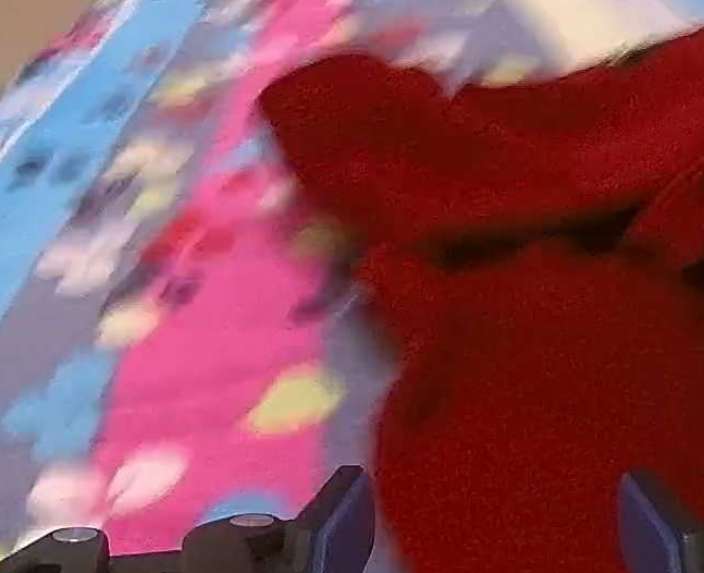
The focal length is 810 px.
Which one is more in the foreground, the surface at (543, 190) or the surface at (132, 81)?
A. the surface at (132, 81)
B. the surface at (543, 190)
B. the surface at (543, 190)
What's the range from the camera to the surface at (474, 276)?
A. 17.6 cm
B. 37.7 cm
B. 37.7 cm
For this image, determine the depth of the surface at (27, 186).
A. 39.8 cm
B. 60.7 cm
B. 60.7 cm
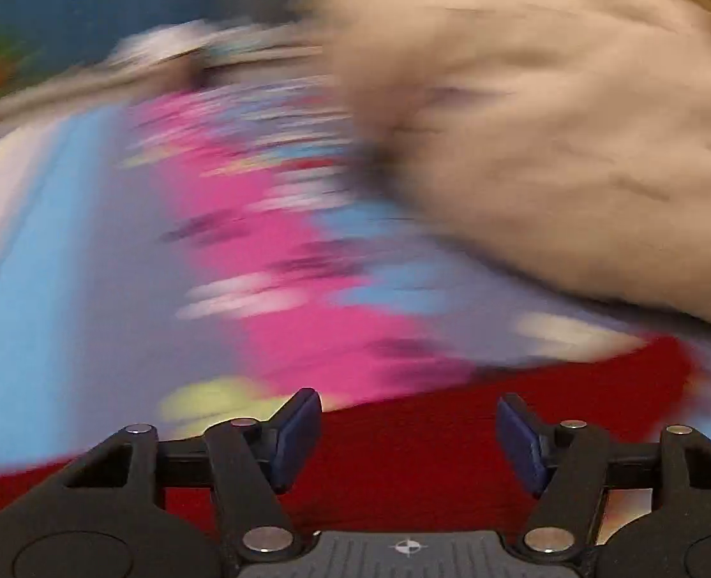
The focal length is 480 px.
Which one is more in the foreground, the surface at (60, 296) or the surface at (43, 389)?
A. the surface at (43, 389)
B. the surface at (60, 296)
A. the surface at (43, 389)
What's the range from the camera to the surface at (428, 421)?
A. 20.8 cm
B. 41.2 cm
A. 20.8 cm
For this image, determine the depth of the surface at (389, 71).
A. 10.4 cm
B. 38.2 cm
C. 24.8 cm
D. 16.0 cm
B. 38.2 cm
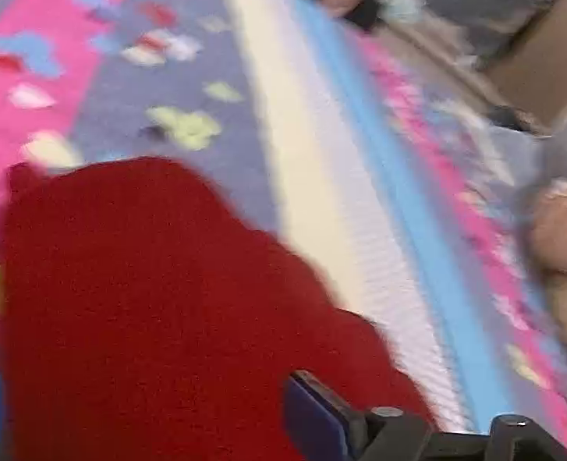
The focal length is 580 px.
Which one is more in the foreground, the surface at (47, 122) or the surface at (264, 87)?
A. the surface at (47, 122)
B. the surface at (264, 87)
A. the surface at (47, 122)
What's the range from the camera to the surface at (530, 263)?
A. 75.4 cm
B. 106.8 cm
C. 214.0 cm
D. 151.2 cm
B. 106.8 cm
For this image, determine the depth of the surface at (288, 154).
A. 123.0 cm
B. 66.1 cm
B. 66.1 cm
